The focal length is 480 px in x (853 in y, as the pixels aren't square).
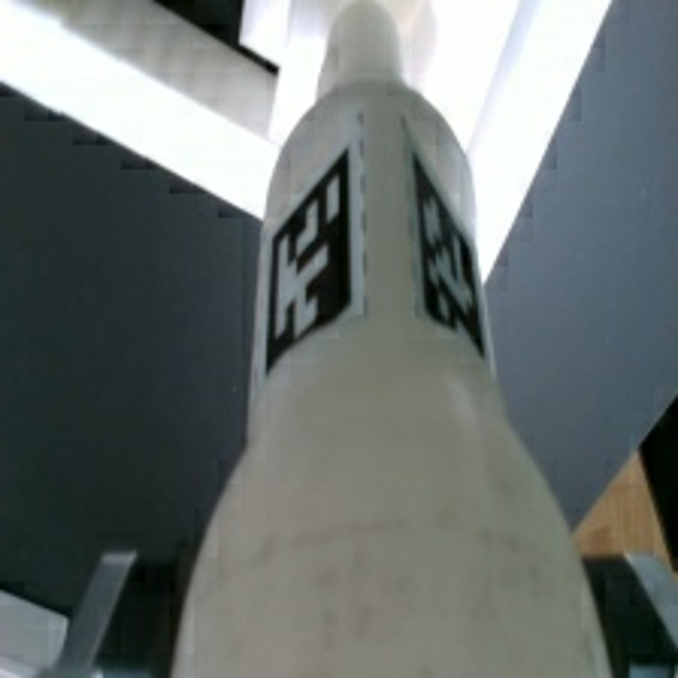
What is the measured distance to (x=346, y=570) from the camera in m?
0.059

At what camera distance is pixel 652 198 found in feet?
0.731

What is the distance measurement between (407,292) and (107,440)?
269 mm

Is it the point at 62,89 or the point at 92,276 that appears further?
the point at 92,276

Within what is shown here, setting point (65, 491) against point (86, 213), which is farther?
point (65, 491)

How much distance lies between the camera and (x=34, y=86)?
0.559 feet

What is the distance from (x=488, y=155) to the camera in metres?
0.181

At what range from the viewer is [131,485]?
1.029ft

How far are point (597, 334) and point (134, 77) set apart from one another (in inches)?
9.18

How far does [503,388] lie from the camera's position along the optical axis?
0.902ft

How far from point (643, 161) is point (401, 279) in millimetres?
188

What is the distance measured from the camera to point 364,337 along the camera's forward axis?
2.95 inches

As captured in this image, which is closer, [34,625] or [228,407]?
[228,407]

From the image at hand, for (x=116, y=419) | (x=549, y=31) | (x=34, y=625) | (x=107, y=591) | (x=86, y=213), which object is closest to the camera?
(x=107, y=591)

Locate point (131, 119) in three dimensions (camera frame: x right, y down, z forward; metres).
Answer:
(-0.077, -0.044, 0.175)

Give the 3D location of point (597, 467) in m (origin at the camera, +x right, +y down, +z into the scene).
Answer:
(0.160, 0.047, 0.302)

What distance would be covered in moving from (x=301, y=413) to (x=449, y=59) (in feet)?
0.357

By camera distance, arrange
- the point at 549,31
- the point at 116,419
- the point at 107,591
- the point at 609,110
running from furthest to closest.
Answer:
1. the point at 116,419
2. the point at 609,110
3. the point at 549,31
4. the point at 107,591

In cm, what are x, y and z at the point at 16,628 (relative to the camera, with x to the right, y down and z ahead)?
(-24.4, 12.4, 35.6)

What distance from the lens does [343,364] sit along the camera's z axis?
73mm

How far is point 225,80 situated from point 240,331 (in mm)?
93

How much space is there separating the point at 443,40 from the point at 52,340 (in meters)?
0.227

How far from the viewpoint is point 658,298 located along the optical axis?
0.809 feet
